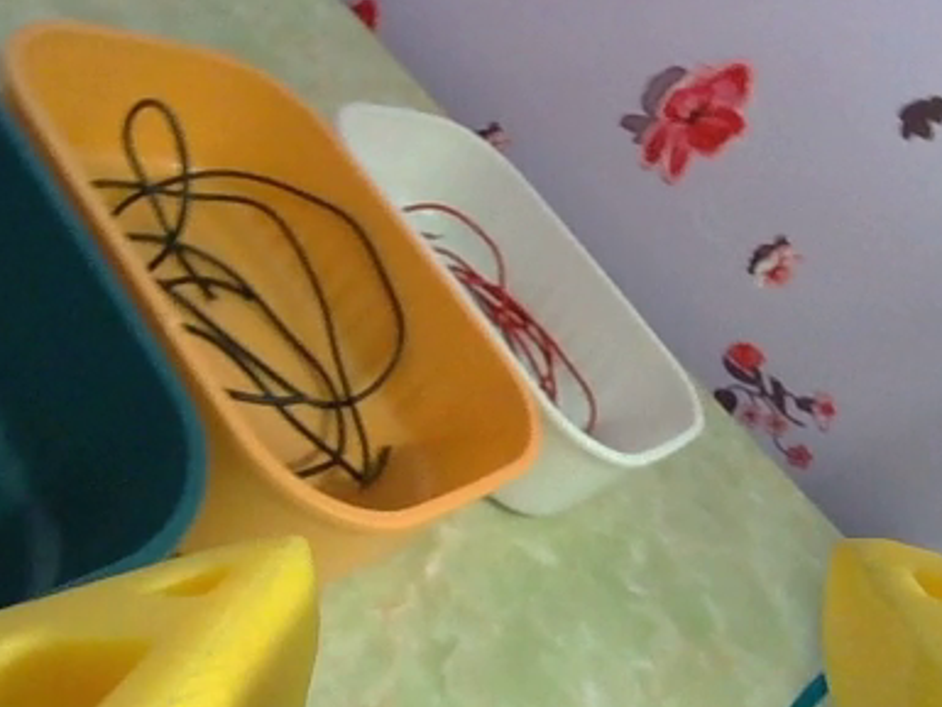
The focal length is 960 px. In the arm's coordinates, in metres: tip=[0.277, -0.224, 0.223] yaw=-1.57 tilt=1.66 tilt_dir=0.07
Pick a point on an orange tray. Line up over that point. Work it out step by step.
Orange tray: at (72, 77)
Where the gripper would land: below the picture
Error right in the picture ≈ -0.140 m
Error up in the picture ≈ 0.303 m
Picture right, in the arm's axes = (cos(yaw), sin(yaw)) = (cos(-1.57), sin(-1.57)) = (0.001, -1.000)
Picture up, in the arm's axes = (-sin(yaw), cos(yaw)) = (1.000, 0.001)
Move = error right · picture right + error up · picture up = -0.140 · (0.001, -1.000) + 0.303 · (1.000, 0.001) = (0.303, 0.140) m
New position = tip + move = (0.277, -0.224) + (0.303, 0.140) = (0.580, -0.084) m
Length of the move = √(0.303² + 0.140²) = 0.334 m
Already lined up (within 0.02 m)? 0.334 ≥ 0.02, so no
